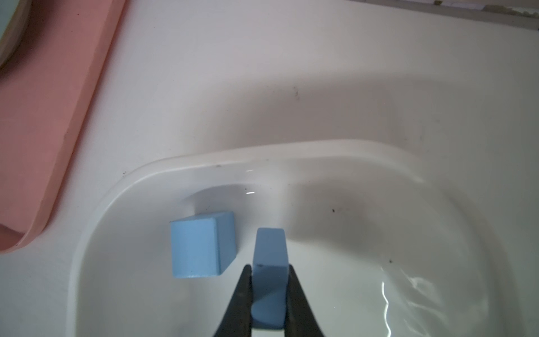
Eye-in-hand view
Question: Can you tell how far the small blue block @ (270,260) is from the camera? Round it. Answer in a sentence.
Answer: The depth of the small blue block @ (270,260) is 3 inches.

